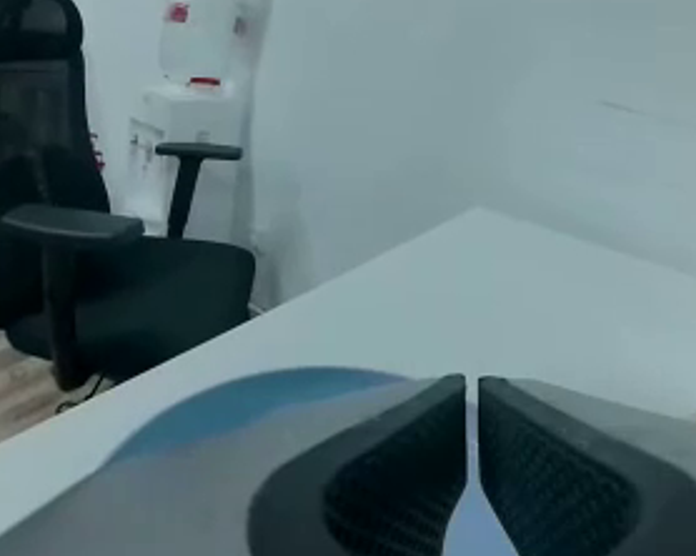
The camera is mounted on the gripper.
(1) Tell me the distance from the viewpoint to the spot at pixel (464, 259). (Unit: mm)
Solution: 541
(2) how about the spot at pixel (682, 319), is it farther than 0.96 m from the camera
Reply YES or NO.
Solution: NO.
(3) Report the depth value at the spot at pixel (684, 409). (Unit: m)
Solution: 0.270
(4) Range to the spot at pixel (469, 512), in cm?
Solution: 20.9
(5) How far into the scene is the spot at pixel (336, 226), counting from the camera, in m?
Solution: 1.161
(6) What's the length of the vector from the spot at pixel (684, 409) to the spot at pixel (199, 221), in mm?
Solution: 1354
